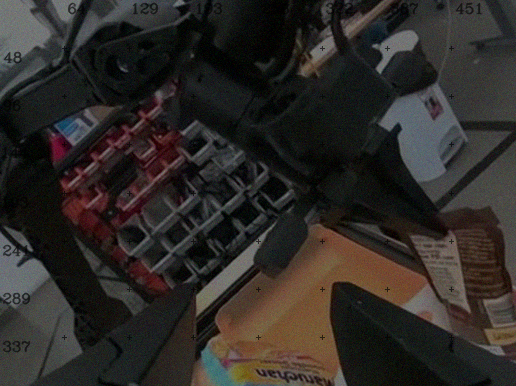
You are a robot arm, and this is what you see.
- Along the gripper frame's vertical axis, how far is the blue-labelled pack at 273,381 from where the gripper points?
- 0.193 m down relative to the gripper axis.
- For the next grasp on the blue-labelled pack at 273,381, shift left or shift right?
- Confirmed: right.
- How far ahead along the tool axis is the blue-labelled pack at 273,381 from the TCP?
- Approximately 0.197 m.
